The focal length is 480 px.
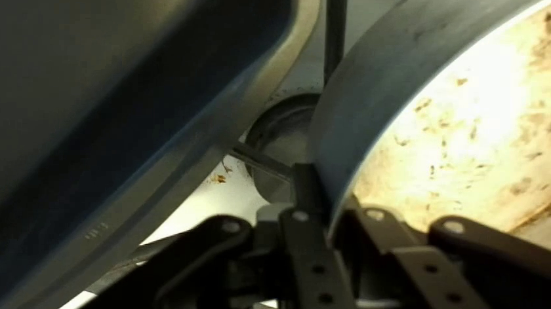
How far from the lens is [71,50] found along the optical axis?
0.170 m

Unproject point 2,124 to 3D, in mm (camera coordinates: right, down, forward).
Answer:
(-107, -12, 179)

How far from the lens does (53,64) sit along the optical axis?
0.171m

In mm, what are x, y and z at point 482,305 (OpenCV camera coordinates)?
(37, 27, 92)

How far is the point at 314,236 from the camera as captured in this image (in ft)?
0.383

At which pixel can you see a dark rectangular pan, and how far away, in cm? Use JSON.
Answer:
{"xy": [4, 95], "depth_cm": 17.4}

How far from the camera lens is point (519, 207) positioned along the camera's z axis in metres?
0.233

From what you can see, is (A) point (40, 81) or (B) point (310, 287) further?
(A) point (40, 81)

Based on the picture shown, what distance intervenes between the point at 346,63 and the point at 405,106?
4.8 centimetres

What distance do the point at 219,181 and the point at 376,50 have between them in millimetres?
165

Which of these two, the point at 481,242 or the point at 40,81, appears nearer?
the point at 481,242

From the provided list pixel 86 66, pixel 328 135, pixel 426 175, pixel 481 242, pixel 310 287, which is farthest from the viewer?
pixel 426 175

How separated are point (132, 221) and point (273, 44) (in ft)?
0.243

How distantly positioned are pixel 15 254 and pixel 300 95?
0.501 feet

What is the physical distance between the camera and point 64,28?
166 millimetres

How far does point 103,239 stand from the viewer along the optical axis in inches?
6.26

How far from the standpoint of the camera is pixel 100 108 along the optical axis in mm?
179

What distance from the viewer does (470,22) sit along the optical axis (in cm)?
12.0
